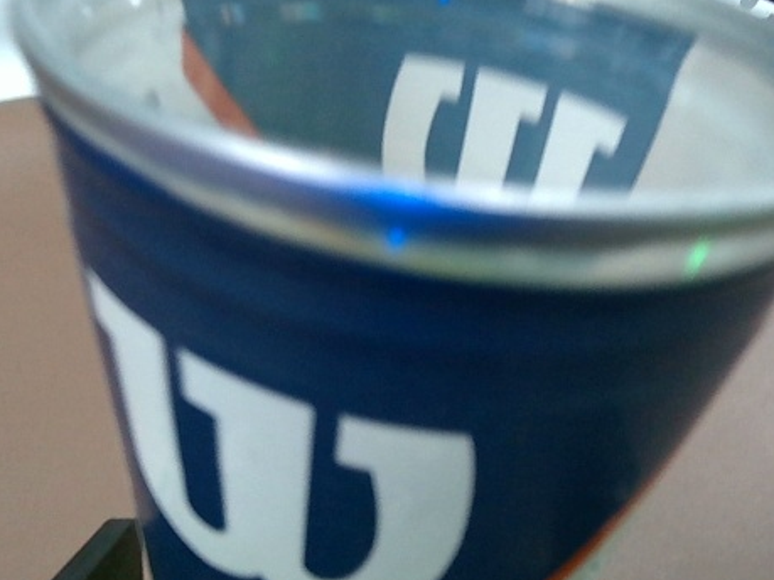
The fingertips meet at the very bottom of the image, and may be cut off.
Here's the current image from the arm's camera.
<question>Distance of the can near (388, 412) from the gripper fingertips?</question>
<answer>Roughly 8.8 centimeters</answer>
